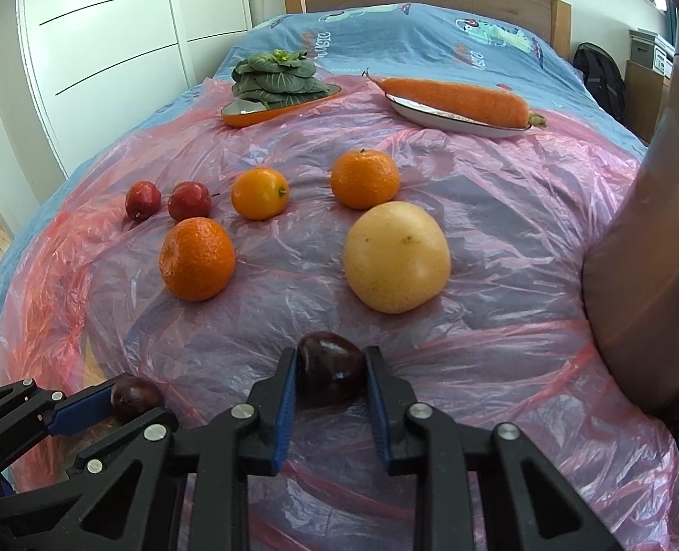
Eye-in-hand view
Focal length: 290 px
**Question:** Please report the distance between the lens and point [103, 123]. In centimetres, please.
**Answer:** approx. 67.7 centimetres

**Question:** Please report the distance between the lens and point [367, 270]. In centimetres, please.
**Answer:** approx. 12.5 centimetres

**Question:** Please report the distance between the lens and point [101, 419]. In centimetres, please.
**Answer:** approx. 9.6 centimetres

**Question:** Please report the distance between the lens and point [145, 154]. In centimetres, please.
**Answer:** approx. 29.5 centimetres

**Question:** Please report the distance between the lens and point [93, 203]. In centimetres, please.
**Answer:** approx. 21.6 centimetres

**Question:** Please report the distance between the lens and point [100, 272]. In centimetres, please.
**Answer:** approx. 16.0 centimetres

